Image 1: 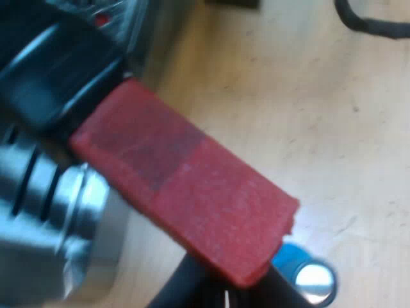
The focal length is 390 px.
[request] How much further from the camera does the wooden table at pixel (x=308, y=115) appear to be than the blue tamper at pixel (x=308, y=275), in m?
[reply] 0.104
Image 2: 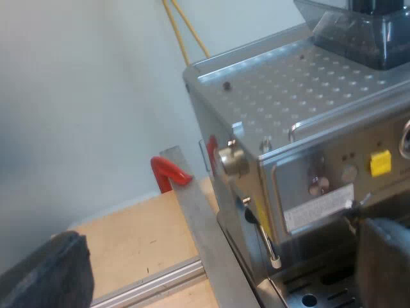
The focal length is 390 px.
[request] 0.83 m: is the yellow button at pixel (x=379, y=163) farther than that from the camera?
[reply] Nope
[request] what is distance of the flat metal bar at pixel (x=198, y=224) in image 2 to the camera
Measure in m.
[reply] 0.677
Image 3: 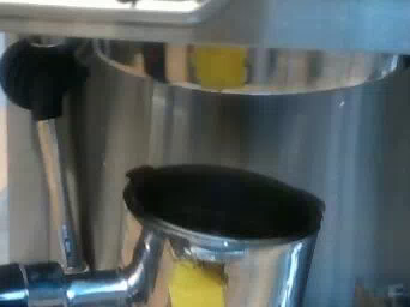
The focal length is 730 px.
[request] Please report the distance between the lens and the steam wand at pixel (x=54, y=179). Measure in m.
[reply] 0.293
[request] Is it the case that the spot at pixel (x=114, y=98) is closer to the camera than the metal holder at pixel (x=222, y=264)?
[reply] Nope
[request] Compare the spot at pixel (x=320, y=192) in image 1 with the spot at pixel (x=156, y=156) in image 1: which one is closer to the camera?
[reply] spot at pixel (x=156, y=156) in image 1
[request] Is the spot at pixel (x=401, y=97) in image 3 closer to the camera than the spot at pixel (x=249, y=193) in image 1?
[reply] Nope
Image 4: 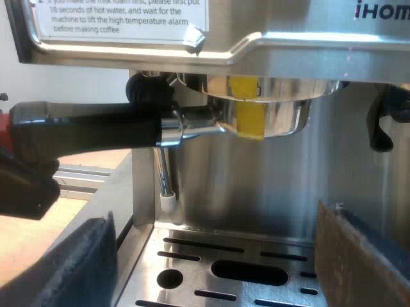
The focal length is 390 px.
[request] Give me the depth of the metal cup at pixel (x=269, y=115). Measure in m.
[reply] 0.204
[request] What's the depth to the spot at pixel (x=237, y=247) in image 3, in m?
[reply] 0.208
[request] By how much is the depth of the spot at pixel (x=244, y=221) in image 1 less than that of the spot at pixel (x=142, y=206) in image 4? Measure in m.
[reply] 0.257
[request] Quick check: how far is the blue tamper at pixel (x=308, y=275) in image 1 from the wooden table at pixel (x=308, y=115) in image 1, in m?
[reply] 0.142
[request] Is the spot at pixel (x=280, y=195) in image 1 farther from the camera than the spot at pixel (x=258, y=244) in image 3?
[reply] Nope
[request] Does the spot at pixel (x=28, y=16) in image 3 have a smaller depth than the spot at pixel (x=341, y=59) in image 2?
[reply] Yep
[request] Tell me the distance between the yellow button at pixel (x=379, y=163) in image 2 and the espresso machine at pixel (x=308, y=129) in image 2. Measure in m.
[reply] 0.078
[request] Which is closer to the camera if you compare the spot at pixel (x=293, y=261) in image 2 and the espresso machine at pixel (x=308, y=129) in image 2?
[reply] espresso machine at pixel (x=308, y=129) in image 2
